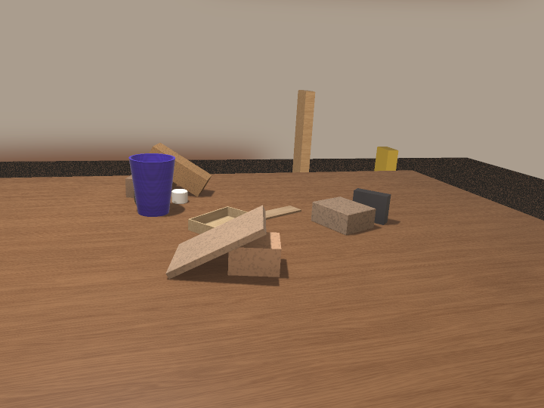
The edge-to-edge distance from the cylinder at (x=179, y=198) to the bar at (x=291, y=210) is 13.7cm.
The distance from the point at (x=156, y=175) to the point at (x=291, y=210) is 25.5cm.
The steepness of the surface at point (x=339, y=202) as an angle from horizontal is 0°.
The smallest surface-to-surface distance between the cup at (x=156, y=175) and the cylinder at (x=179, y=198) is 3.1cm.
